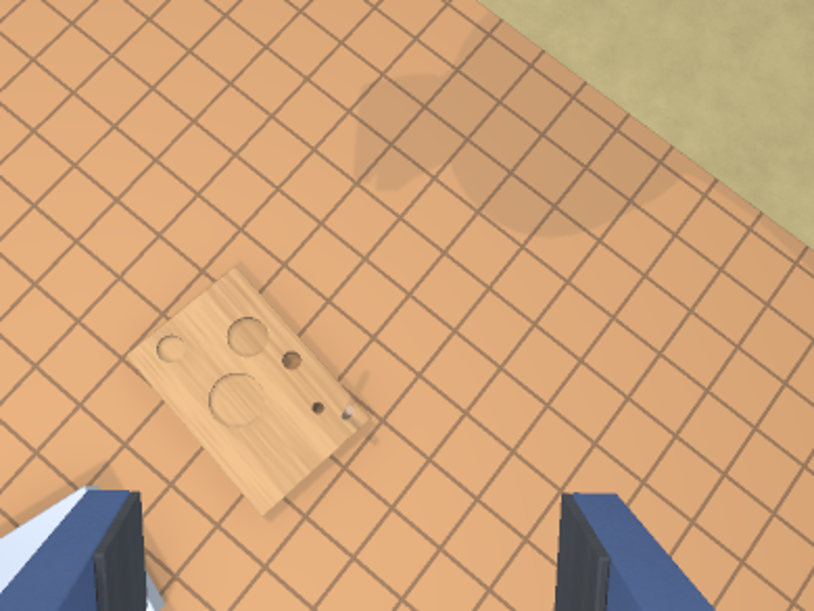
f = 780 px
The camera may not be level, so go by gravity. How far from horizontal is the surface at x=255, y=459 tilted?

0 degrees

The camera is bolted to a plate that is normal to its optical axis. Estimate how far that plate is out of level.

16 degrees

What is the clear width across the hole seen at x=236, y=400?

1 inch

